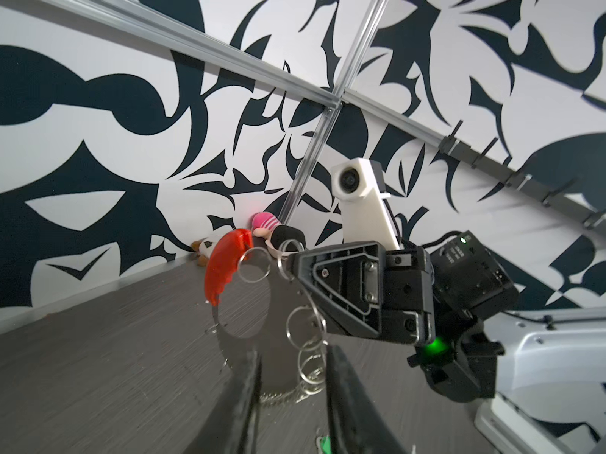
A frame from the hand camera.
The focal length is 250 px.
Depth comparison of the spot at pixel (86,131) and the spot at pixel (242,145): the farther is the spot at pixel (242,145).
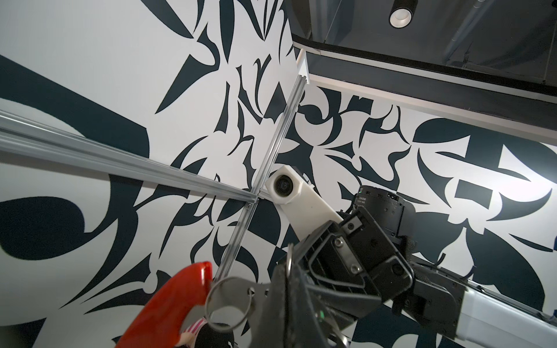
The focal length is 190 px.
Depth comparison of the spot at pixel (390,334) and the spot at pixel (80,235): the farther is the spot at pixel (390,334).
